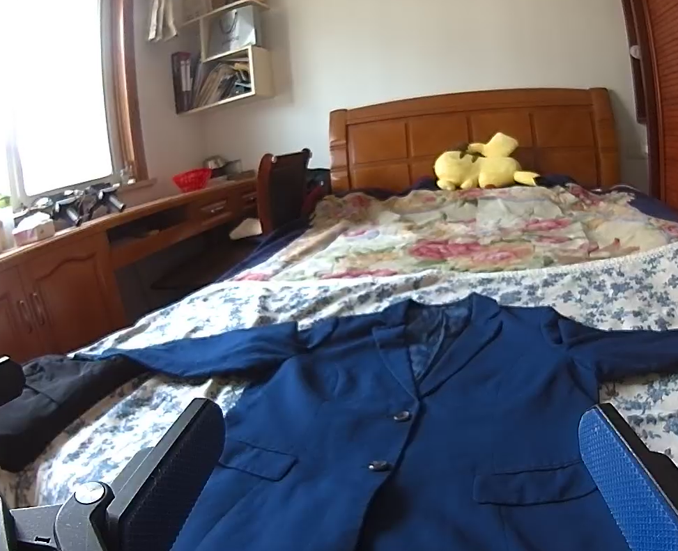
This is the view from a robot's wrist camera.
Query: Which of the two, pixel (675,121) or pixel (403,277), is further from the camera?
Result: Between pixel (675,121) and pixel (403,277), the greater distance from the camera belongs to pixel (675,121).
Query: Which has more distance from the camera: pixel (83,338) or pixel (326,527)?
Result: Comparing pixel (83,338) and pixel (326,527), the more distant object is pixel (83,338).
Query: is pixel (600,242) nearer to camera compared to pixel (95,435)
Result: no
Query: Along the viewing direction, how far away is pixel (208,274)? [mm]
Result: Pixel (208,274) appears at a camera distance of 1643 millimetres.
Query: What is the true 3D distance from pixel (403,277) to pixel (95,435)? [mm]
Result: Pixel (95,435) lies at a distance from pixel (403,277) of about 706 millimetres.
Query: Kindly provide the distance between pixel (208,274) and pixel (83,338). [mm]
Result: Going straight from pixel (208,274) to pixel (83,338) covers 568 millimetres.
